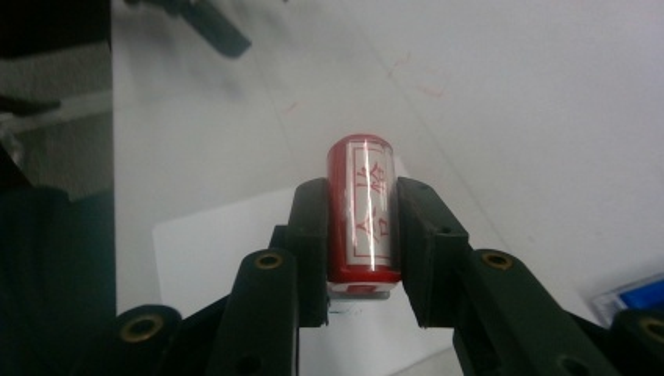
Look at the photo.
Q1. Where in the image do you see the red cylindrical stamp, and how far from the camera (in cm)?
A1. x=360, y=213, 9.1 centimetres

